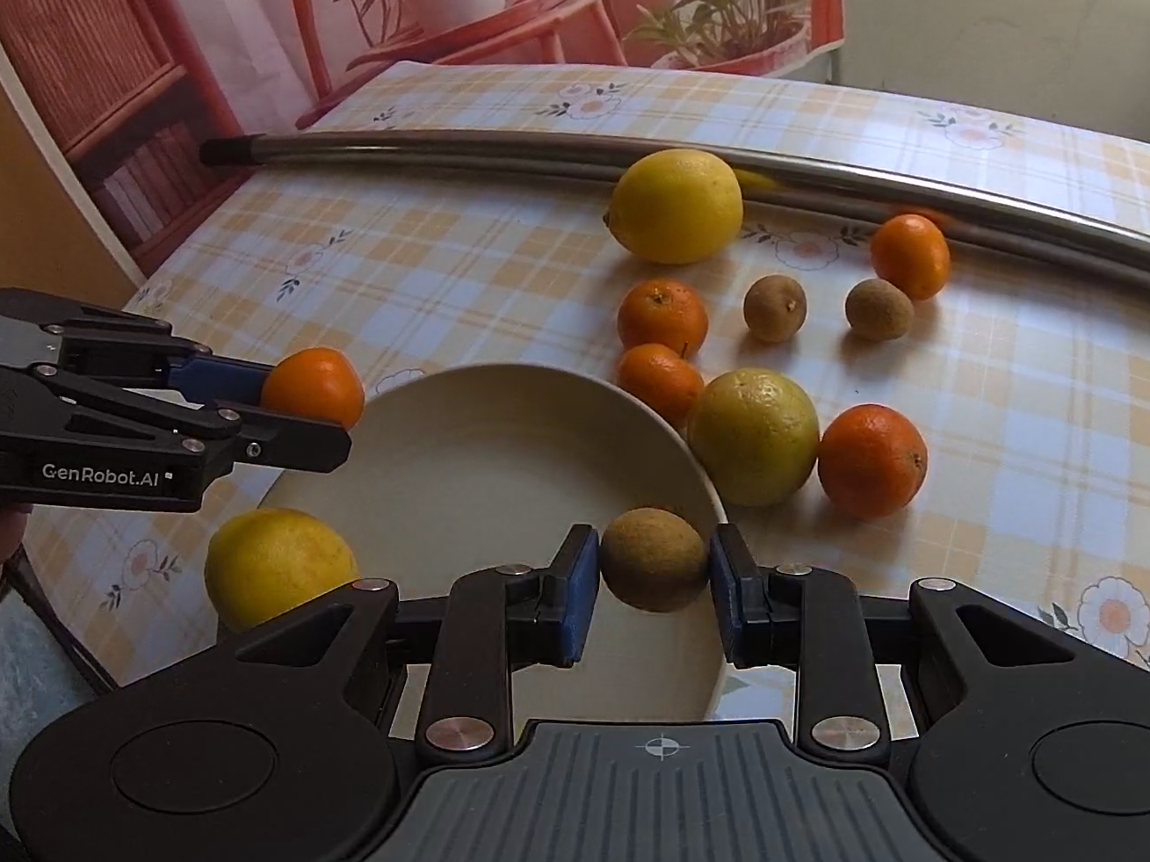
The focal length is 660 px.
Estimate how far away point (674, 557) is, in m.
0.130
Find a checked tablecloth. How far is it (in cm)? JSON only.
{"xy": [1124, 433], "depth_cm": 21.9}
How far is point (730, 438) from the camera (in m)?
0.214
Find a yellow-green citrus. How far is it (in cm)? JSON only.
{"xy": [753, 438], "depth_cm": 21.0}
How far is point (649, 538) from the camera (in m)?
0.132
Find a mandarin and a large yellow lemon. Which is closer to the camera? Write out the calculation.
Mandarin: pixel (871, 459), depth ≈ 20.3 cm
Large yellow lemon: pixel (676, 205), depth ≈ 29.0 cm
Comparison: 20.3 < 29.0
Closer: mandarin
